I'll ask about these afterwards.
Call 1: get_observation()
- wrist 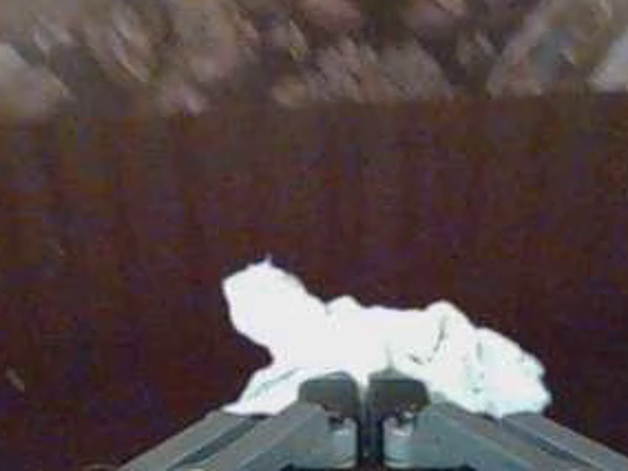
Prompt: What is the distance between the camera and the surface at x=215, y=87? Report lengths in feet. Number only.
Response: 4.4

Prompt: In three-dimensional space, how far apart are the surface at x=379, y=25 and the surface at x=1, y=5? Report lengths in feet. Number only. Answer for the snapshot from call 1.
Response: 2.2

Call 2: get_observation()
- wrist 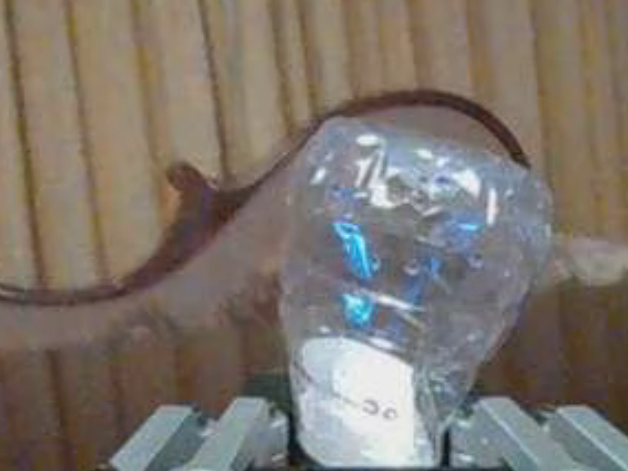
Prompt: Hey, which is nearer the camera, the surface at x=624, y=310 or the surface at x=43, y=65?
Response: surface at x=624, y=310

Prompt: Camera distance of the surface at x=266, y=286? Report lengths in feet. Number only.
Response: 5.7

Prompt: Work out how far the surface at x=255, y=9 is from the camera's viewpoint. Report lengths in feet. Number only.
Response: 8.0

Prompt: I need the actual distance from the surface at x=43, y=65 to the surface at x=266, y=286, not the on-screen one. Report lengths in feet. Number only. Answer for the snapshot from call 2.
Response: 3.7

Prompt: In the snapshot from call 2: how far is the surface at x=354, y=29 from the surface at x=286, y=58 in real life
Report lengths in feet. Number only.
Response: 0.7

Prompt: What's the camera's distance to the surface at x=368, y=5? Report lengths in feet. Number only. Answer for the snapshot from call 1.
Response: 4.3

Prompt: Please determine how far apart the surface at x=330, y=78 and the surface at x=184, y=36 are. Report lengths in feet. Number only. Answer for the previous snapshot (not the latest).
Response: 0.8

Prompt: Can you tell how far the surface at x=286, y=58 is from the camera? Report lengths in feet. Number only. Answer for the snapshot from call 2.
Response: 8.1

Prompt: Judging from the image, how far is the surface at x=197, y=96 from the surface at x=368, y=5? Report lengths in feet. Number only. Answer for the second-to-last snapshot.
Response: 1.0

